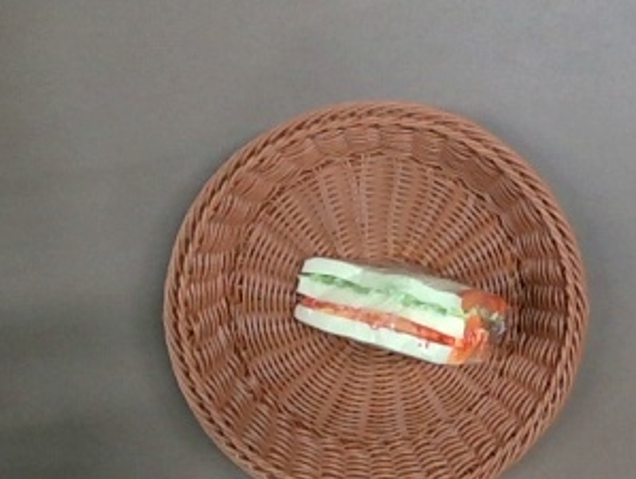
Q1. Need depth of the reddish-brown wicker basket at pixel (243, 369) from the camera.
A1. 622 millimeters

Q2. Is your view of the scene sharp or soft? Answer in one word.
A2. Soft

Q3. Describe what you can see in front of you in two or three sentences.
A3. A round, reddish-brown wicker basket sits on a plain grey surface, with its lower edge cut off by the frame. Inside it lies a single wrapped sandwich with white bread and layers of green and red filling.

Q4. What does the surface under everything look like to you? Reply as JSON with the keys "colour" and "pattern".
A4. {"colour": "grey", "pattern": "plain"}

